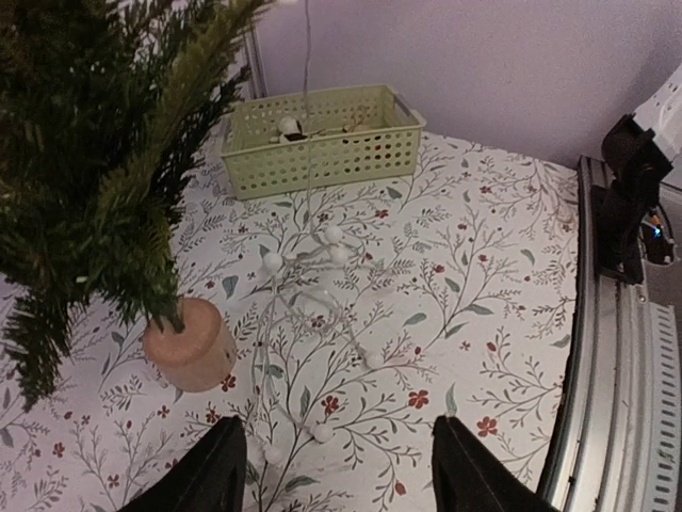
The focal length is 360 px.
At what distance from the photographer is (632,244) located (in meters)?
0.37

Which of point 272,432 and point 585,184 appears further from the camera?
point 585,184

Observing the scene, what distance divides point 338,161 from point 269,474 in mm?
391

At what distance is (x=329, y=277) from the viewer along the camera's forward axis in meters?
0.39

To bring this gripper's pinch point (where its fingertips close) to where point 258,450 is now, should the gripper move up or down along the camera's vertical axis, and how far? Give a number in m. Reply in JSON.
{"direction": "down", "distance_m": 0.109}

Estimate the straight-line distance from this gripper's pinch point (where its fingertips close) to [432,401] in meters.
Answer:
0.21

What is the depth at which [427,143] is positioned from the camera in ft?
1.98

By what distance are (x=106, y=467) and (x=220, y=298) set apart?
0.708ft

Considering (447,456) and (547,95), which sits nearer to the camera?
(447,456)

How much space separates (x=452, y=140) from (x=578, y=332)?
0.41 m

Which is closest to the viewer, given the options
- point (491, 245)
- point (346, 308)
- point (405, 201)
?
point (346, 308)

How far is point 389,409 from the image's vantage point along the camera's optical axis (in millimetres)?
279

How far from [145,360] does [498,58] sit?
68.3 cm

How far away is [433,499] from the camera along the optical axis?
219mm

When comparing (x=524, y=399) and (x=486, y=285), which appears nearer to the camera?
(x=524, y=399)

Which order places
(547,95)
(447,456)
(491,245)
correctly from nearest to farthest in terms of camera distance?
1. (447,456)
2. (491,245)
3. (547,95)

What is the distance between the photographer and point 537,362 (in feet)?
0.96

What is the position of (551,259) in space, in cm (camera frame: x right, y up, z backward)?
(25.4, -1.0, -38.1)

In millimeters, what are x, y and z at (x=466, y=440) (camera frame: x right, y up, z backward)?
(31, -45, -76)

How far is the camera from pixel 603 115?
0.49m

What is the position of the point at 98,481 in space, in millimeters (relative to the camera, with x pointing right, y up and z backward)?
(-212, -204, -229)

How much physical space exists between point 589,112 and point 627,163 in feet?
0.88

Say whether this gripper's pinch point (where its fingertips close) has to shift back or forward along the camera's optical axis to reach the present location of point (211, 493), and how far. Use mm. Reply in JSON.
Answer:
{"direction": "back", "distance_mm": 26}

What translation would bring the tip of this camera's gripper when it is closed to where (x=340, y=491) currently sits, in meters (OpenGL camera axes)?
(0.002, -0.127, -0.138)

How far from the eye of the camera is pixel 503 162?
0.55 metres

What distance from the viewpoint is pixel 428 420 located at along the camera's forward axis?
0.877 ft

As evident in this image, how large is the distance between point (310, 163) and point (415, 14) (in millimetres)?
359
